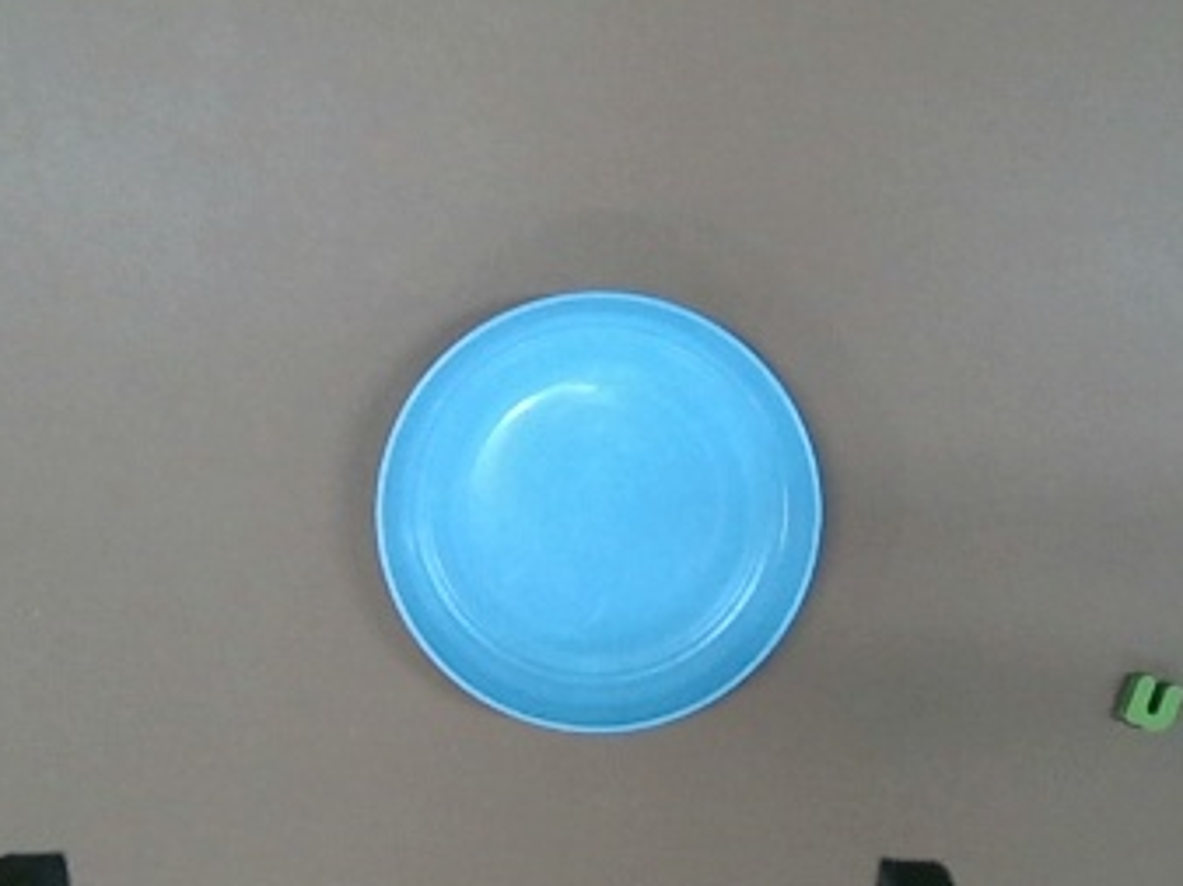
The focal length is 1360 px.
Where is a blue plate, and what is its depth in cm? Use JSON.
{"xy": [600, 513], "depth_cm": 63.1}
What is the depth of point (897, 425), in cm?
63.7
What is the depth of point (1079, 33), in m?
0.624
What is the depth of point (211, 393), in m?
0.628
